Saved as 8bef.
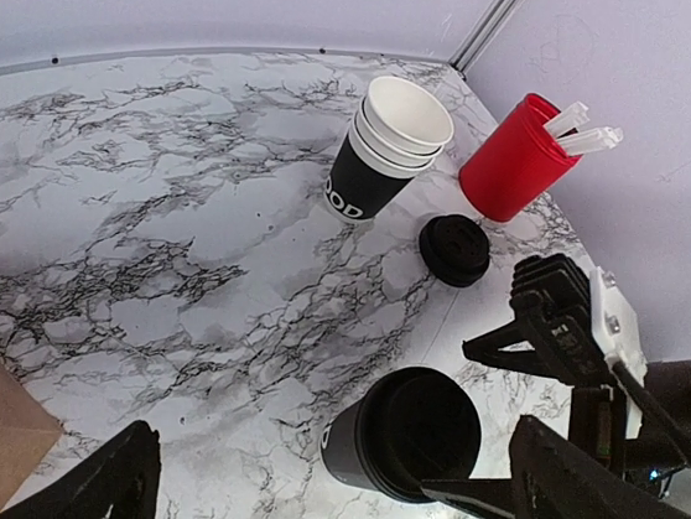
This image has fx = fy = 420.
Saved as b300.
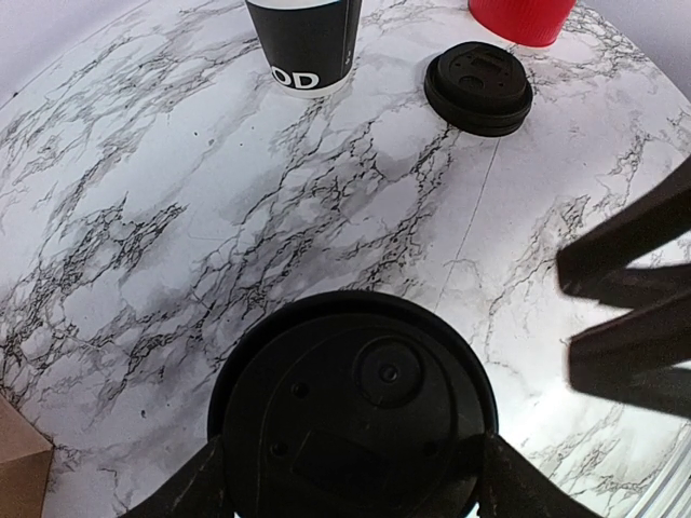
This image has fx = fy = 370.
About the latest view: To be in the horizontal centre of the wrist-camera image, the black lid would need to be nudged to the left.
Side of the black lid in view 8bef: right.
